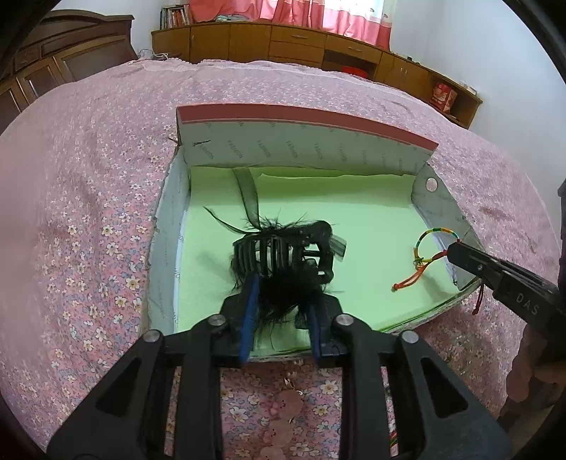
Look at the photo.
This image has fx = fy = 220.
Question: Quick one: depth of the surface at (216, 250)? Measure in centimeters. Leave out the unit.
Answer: 16.4

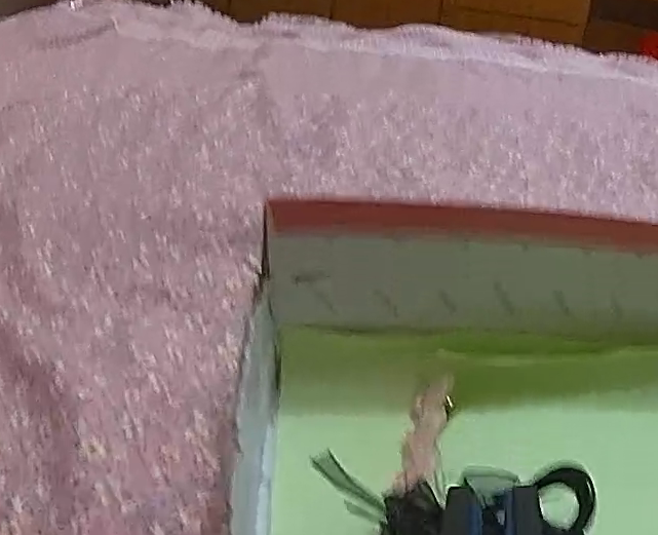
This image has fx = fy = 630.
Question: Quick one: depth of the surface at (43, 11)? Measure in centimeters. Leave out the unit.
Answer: 94.6

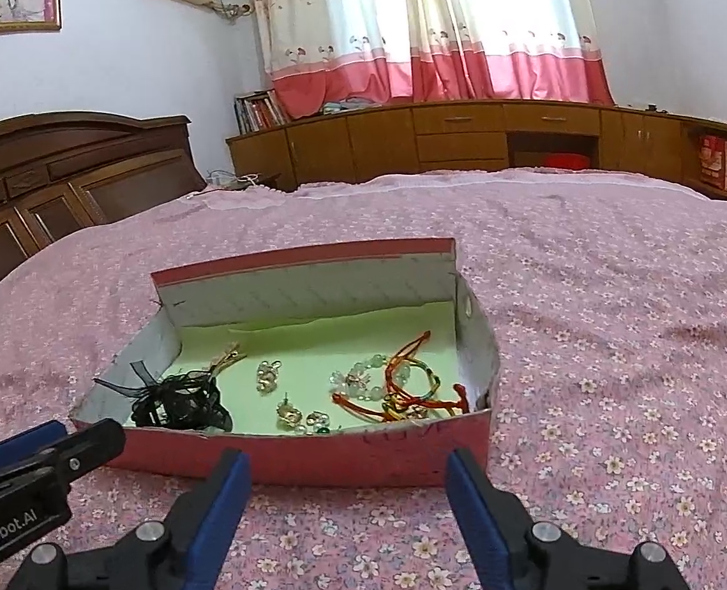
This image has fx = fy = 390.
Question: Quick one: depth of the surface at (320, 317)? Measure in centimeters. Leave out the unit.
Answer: 33.7

